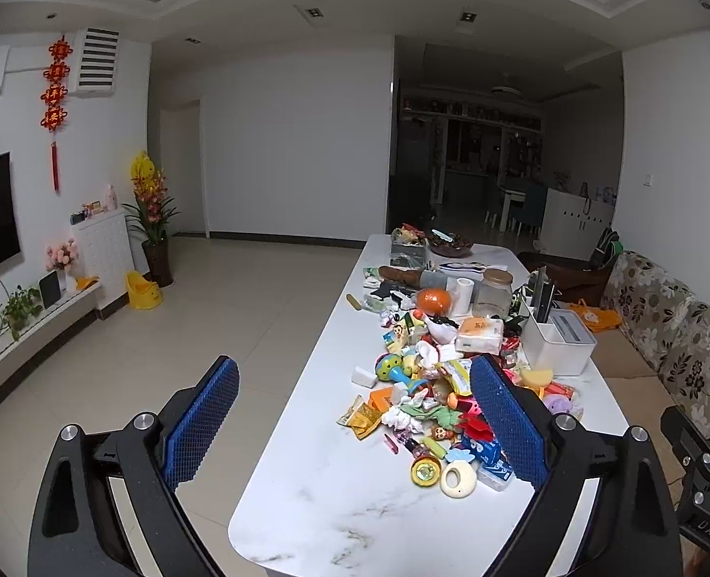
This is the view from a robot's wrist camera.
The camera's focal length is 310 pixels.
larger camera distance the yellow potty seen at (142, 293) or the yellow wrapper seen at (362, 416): the yellow potty
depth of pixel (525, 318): 0.74 m
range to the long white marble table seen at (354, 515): 0.37 m
